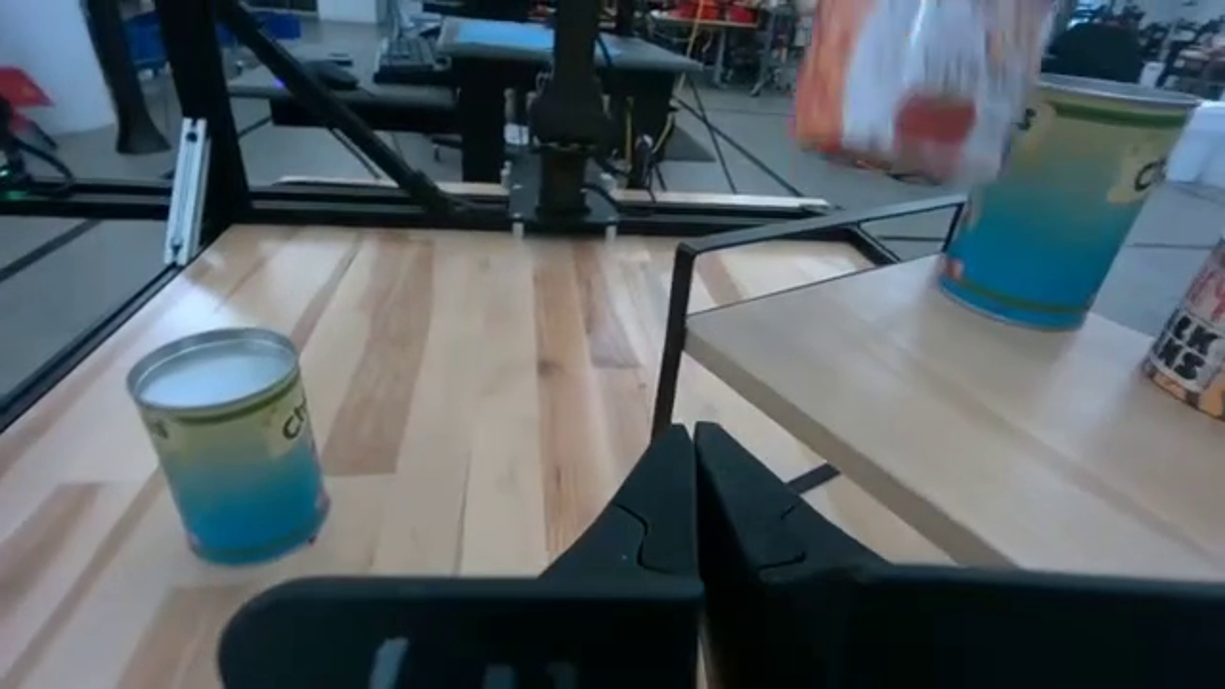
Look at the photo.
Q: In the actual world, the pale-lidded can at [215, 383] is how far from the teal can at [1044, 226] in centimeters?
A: Around 35.8 cm.
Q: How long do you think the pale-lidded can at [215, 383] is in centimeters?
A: 11.2 cm or so.
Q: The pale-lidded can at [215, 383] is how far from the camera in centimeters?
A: That's 27.2 cm.
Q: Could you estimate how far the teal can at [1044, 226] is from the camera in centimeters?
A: It's about 25.5 cm away.
